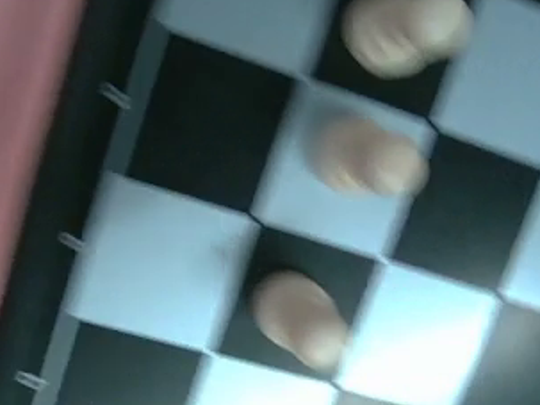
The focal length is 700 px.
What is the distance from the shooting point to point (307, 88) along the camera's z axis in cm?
15.1

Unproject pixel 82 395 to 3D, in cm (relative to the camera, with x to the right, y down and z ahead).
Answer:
(-4.1, 4.2, 14.7)

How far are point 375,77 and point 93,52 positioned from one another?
2.35 inches

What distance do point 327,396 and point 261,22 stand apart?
85 mm

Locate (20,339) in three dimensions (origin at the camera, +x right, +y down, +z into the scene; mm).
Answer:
(-53, 29, 143)

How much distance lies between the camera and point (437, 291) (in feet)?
0.542

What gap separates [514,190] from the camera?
0.167m

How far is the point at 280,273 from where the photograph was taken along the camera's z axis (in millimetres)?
155

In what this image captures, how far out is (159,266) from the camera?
0.486 feet

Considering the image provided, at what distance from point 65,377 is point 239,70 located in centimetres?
7.5

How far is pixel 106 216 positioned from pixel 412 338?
3.01 inches

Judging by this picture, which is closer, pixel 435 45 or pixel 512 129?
pixel 435 45

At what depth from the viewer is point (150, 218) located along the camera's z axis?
146 mm

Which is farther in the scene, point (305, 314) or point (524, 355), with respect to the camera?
point (524, 355)

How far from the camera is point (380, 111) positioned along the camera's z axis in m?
0.156

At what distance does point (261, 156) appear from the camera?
15.1cm

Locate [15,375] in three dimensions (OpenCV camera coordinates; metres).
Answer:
(-0.055, 0.037, 0.143)

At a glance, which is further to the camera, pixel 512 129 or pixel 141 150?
pixel 512 129

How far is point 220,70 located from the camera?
5.75 inches

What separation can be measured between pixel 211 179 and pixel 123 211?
0.064ft

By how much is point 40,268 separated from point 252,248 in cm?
4.6
